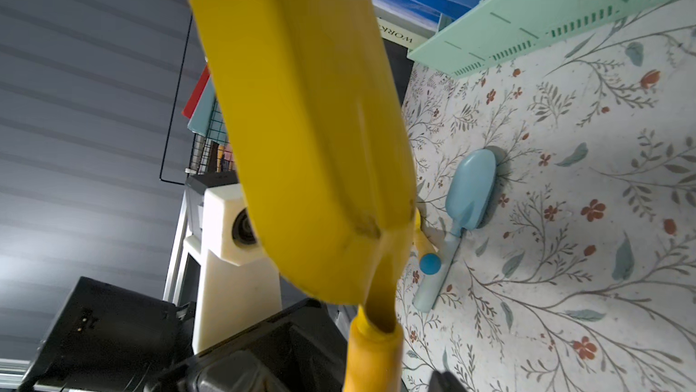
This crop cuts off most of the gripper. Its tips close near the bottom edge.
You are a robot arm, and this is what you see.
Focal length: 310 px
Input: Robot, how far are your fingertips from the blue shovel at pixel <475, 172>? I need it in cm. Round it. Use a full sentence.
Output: The blue shovel at pixel <475, 172> is located 32 centimetres from the end effector's fingertips.
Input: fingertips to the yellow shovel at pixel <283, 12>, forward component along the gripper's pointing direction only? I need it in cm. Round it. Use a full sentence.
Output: To be level with the yellow shovel at pixel <283, 12>, the gripper must still advance 2 centimetres.
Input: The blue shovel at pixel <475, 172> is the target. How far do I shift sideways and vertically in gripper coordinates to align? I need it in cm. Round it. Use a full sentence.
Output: The in-plane displacement from the gripper axis to the blue shovel at pixel <475, 172> amounts to 14 centimetres to the right and 4 centimetres down.
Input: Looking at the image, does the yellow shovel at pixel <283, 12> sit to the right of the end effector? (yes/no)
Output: No
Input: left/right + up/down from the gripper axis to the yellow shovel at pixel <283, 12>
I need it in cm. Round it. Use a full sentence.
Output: The in-plane displacement from the gripper axis to the yellow shovel at pixel <283, 12> amounts to 2 centimetres to the left and 9 centimetres up.
